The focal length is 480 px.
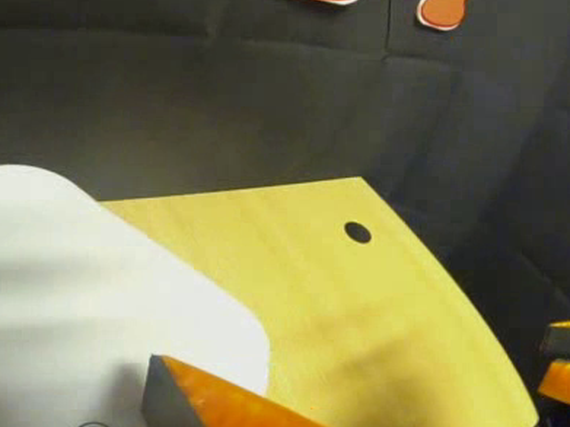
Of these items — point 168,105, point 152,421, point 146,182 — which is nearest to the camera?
point 152,421

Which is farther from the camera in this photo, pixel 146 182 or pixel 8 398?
pixel 146 182

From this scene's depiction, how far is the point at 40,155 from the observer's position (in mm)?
487

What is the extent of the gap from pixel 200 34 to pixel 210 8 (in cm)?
3.6

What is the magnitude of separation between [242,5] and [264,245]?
1.470 feet

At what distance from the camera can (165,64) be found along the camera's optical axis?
0.469 meters

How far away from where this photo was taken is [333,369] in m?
0.651

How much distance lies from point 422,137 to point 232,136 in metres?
0.555

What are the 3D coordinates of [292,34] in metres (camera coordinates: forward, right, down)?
(0.535, 0.027, -0.235)

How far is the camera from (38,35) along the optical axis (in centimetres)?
34.9

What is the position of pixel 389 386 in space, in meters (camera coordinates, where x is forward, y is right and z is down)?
(0.668, 0.192, 0.283)

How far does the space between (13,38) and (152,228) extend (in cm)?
41.9

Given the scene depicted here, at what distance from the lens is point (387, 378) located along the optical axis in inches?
26.76

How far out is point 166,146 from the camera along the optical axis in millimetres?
605

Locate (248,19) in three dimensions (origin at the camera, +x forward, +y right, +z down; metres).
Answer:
(0.476, -0.022, -0.233)

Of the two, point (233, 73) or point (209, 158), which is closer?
point (233, 73)

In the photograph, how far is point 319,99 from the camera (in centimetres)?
69.3

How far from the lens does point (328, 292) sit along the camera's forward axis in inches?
30.14

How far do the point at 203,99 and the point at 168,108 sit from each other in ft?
0.154

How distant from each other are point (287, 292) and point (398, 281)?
0.255m

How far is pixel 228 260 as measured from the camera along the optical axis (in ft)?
2.374

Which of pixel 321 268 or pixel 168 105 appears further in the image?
pixel 321 268

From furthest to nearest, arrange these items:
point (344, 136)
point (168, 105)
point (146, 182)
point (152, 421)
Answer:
point (344, 136), point (146, 182), point (168, 105), point (152, 421)
